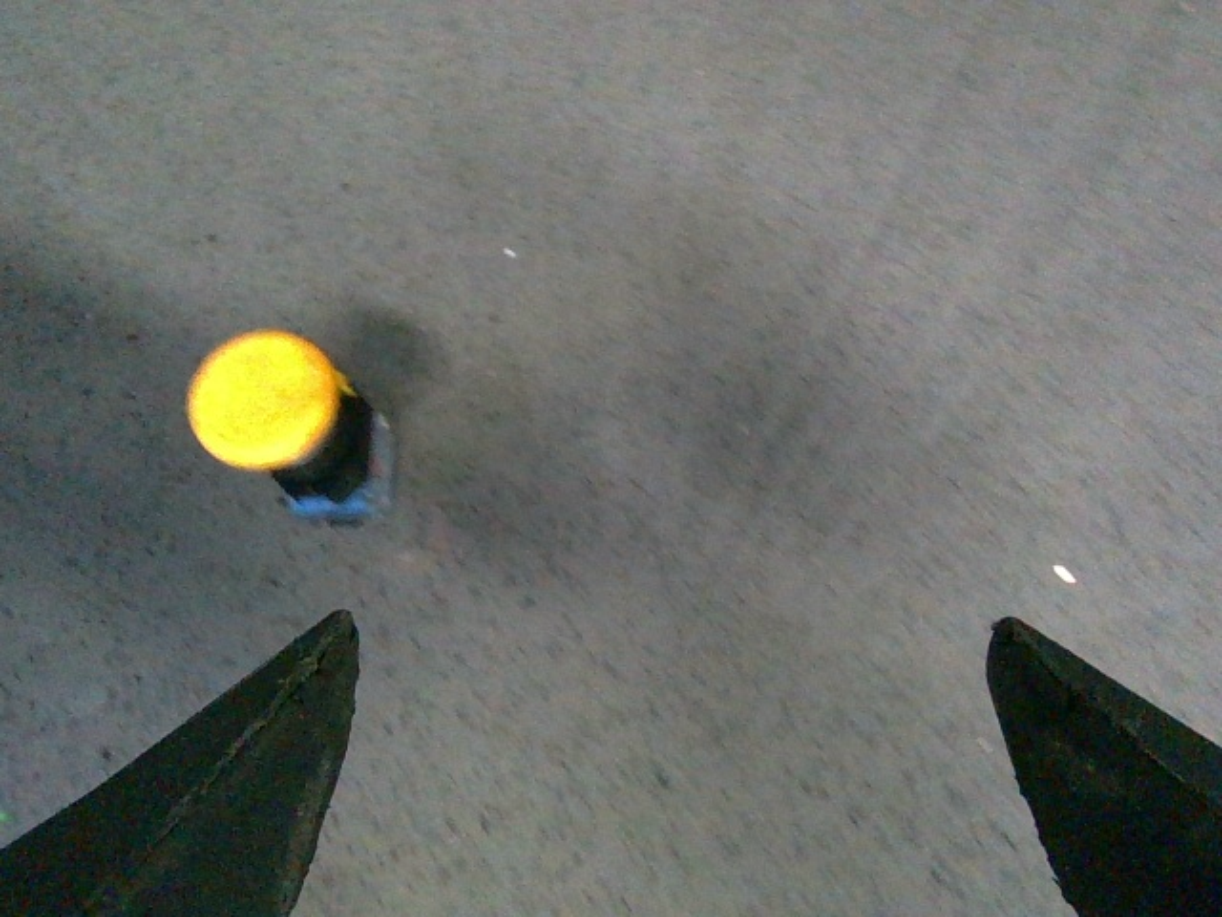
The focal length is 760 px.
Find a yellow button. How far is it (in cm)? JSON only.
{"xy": [264, 390], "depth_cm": 18.3}
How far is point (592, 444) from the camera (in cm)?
25.8
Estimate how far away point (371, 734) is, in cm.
22.7
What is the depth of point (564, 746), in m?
0.227
